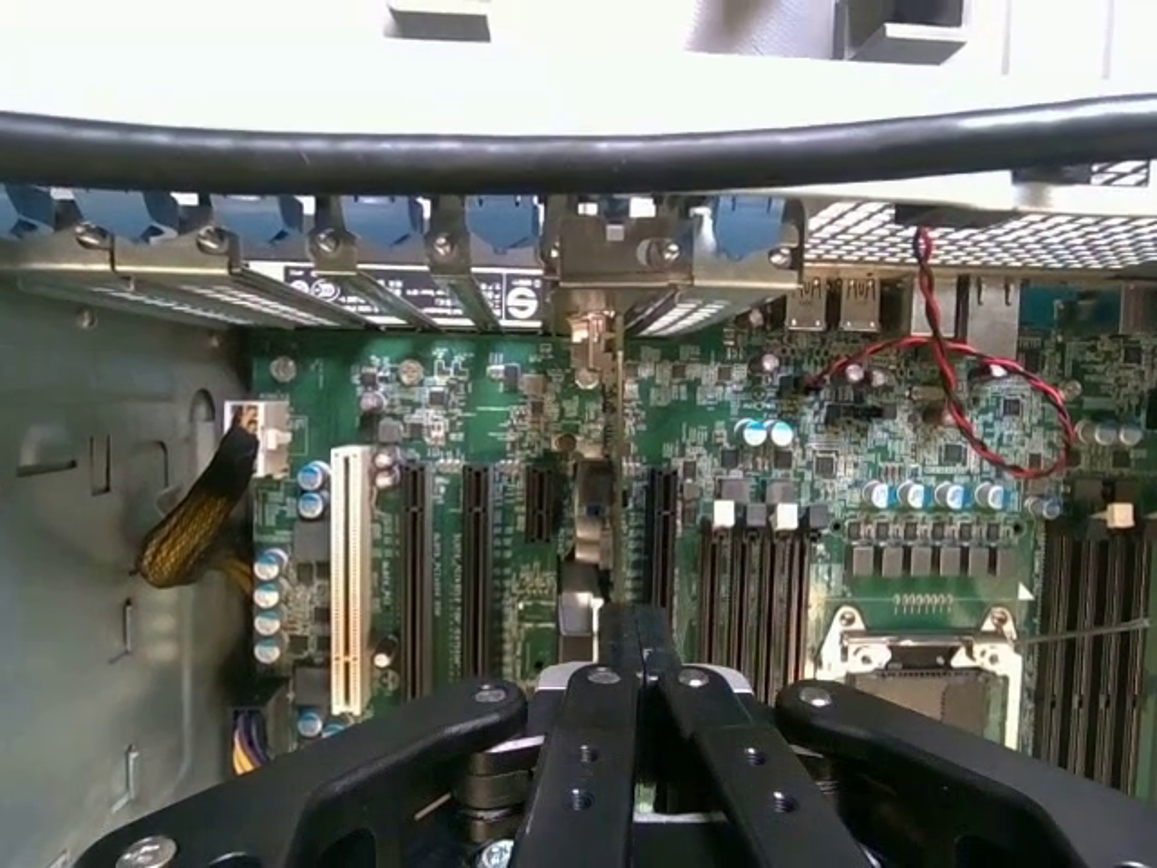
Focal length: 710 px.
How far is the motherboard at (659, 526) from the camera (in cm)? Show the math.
Actual span ≈ 30.7 cm
Edges: (254, 515), (1145, 540)
Span in the image = √((1145 − 254)² + (540 − 515)²) = 891 px
Depth = focal length × actual span / span in the image = 710 × 30.7 / 891 = 24.5 cm
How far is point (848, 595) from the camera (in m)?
0.249
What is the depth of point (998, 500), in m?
0.243
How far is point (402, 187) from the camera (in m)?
0.086
